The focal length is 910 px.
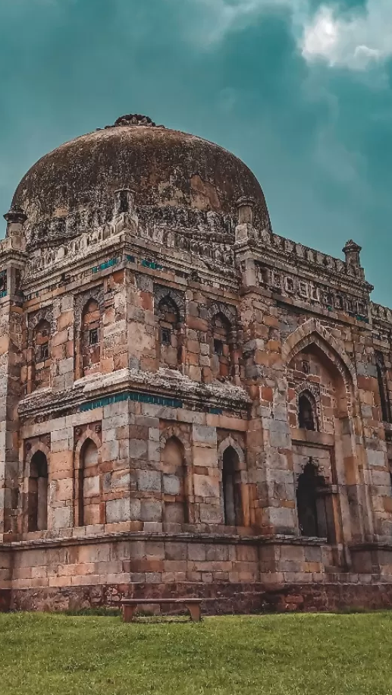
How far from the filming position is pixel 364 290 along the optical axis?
22579 mm

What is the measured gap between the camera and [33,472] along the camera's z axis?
1843 cm

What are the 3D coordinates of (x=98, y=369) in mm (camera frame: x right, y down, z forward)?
(-1890, 416, 17626)

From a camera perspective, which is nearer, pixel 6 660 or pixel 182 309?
pixel 6 660

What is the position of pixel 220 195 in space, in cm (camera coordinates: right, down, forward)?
(62, -391, 2341)

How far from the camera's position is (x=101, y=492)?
54.3 feet

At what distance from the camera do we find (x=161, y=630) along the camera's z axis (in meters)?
13.2

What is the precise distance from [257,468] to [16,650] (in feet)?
23.5

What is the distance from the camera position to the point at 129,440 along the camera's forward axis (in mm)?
16304

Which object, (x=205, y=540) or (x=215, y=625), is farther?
(x=205, y=540)

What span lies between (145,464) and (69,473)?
1778mm

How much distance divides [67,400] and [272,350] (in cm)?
463

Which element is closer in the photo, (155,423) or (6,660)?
(6,660)

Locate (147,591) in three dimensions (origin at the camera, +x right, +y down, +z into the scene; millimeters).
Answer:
(-829, 4114, 15680)

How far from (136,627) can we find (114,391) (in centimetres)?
460

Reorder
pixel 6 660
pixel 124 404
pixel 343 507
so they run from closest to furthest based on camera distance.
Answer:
pixel 6 660
pixel 124 404
pixel 343 507

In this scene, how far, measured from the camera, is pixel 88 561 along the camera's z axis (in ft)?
53.6

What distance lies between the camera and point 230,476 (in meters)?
18.6

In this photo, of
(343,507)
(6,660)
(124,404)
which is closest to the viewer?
(6,660)

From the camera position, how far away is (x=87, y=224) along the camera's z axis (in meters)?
21.9

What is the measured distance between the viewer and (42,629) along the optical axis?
1373cm

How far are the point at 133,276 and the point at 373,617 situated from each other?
7.41 metres

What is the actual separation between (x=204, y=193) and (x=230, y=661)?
45.3 feet
